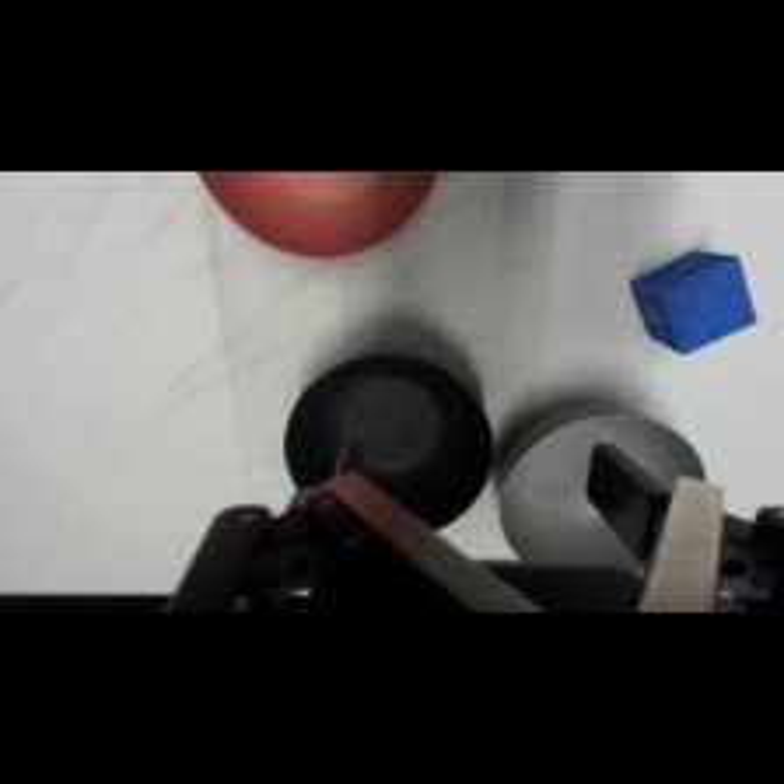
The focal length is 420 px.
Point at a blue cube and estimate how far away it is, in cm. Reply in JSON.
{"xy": [694, 299], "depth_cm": 30.7}
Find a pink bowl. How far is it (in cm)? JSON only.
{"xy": [316, 208], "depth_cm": 33.4}
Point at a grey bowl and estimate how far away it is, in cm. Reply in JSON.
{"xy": [568, 470], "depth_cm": 41.4}
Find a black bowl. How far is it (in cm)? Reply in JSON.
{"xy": [386, 439], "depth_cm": 41.0}
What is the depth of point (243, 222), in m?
0.299
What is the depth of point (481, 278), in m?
0.358
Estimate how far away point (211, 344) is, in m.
0.385
